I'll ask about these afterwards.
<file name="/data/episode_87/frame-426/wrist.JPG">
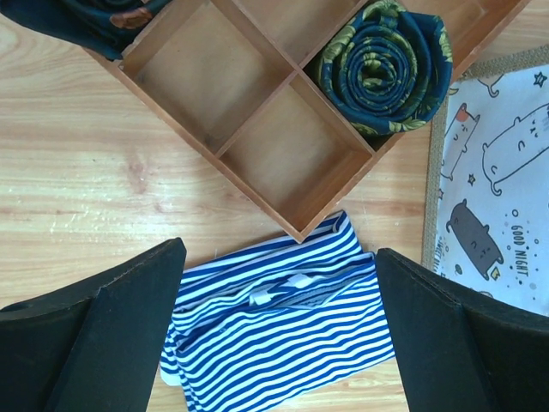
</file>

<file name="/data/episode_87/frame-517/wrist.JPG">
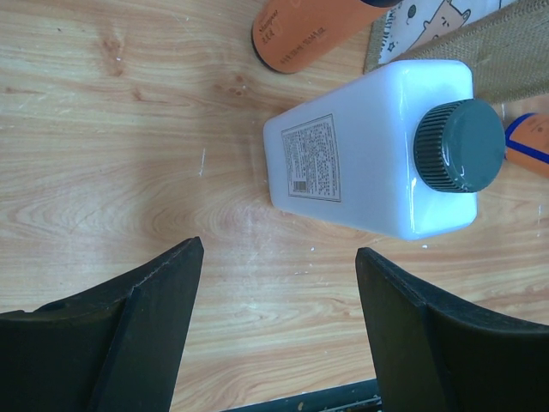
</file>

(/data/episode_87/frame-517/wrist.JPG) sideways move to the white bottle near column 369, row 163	Right 4.0 cm
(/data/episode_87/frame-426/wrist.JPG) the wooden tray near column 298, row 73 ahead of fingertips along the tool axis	13.7 cm
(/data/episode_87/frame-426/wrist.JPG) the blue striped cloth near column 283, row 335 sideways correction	Right 0.4 cm
